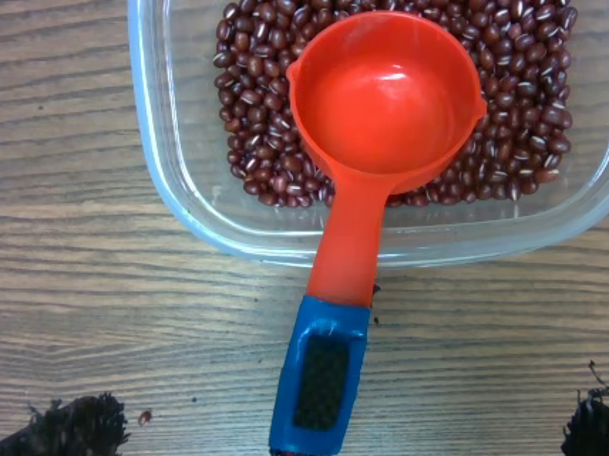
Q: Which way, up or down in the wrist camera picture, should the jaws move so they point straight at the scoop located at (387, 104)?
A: Up.
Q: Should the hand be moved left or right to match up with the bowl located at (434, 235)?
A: Right.
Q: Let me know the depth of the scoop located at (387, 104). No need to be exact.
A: 17 centimeters.
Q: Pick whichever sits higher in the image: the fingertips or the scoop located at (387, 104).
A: The scoop located at (387, 104).
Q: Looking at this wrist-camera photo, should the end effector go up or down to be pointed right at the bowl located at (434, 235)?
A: Up.
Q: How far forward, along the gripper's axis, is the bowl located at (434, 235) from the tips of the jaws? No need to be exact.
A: 7 centimeters.
